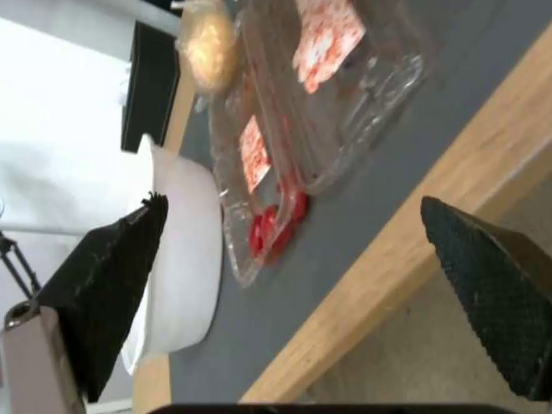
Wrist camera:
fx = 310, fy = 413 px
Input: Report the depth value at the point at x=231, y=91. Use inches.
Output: Roughly 15.6 inches from the viewpoint.
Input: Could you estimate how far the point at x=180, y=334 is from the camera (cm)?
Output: Estimated at 37.9 centimeters.
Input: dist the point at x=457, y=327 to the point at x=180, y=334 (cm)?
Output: Close to 90.5 centimeters.
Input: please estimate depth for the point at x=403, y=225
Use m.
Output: Maybe 0.184 meters.
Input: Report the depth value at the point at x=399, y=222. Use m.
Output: Depth: 0.186 meters.
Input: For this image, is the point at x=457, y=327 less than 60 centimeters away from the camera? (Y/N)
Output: N.
